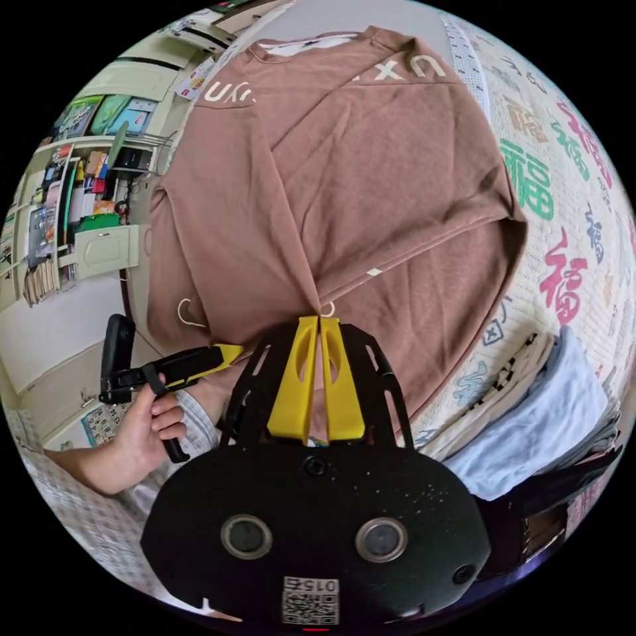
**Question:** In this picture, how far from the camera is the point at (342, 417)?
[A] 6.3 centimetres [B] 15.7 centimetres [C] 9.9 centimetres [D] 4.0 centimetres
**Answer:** [A] 6.3 centimetres

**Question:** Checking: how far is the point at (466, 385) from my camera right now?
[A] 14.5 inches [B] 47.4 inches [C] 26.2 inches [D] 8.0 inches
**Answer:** [D] 8.0 inches

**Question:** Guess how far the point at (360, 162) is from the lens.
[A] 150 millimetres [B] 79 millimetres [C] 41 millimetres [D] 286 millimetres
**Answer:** [A] 150 millimetres

